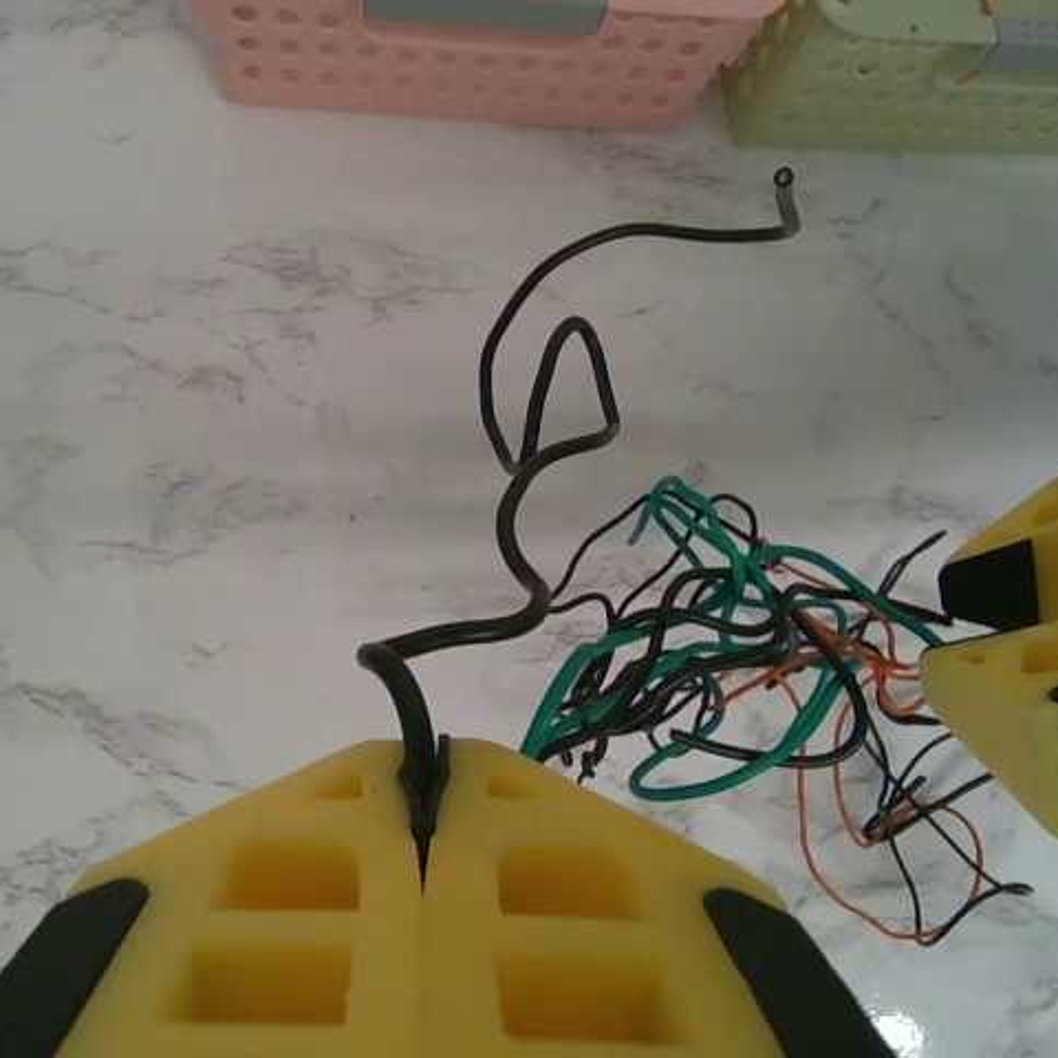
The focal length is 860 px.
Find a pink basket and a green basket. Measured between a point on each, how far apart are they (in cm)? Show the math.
Pink basket: pixel (285, 54), depth: about 31.6 cm
Green basket: pixel (865, 76), depth: about 32.1 cm
Gap across the image: about 21.8 cm
Depth gap = 32.1 - 31.6 = 0.5 cm
Total distance = sqrt(gap across the image^2 + depth gap^2) = sqrt(21.8^2 + 0.5^2) = 21.8 cm
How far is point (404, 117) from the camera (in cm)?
35.7
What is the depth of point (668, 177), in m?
0.364
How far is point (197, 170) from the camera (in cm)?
34.3
